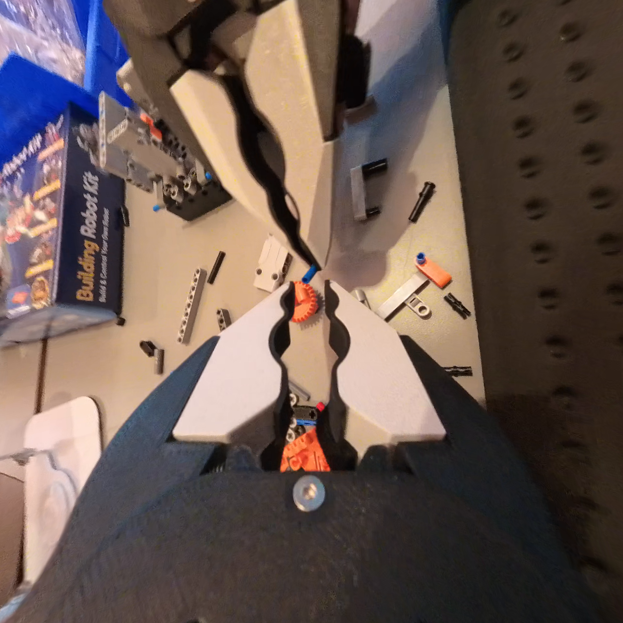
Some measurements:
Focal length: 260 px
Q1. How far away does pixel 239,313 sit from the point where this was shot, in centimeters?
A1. It's 22.1 centimeters away.

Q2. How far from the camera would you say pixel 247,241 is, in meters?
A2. It's roughly 0.226 meters from the lens.

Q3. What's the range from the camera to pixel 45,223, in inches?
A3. 10.3 inches or so.

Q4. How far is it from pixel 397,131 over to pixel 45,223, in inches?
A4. Approximately 13.3 inches.

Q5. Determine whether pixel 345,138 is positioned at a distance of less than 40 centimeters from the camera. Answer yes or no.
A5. yes

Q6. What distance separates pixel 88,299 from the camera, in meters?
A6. Around 0.263 meters.

